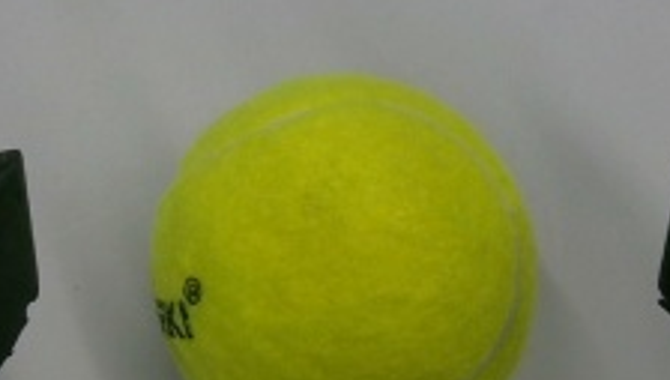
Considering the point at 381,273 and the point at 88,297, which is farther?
the point at 88,297

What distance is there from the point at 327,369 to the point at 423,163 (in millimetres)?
31

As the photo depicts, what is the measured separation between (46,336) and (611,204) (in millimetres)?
135

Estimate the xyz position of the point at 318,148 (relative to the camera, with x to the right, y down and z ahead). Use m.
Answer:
(-0.002, -0.006, 0.091)

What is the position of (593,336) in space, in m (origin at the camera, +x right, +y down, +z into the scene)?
(0.057, 0.032, 0.152)

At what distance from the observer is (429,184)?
9.1 cm

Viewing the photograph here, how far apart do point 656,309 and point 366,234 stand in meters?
0.099

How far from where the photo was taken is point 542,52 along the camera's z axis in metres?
0.175

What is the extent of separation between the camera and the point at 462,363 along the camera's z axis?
92mm

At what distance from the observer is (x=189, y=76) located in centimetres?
16.7

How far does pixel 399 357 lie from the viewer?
8.8 cm

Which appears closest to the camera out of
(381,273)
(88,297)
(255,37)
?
(381,273)

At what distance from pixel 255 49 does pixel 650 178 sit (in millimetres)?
105

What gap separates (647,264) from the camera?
0.158 metres

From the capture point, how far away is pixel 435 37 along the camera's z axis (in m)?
0.175

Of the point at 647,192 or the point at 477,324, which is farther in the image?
the point at 647,192

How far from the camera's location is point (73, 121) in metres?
0.160

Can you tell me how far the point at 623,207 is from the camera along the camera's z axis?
16.2 cm

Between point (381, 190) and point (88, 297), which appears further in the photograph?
point (88, 297)

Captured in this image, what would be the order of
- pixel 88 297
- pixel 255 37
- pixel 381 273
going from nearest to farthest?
1. pixel 381 273
2. pixel 88 297
3. pixel 255 37

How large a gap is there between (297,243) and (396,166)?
0.017m

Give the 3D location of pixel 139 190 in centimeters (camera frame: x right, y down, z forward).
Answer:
(-4.8, 0.0, 15.6)
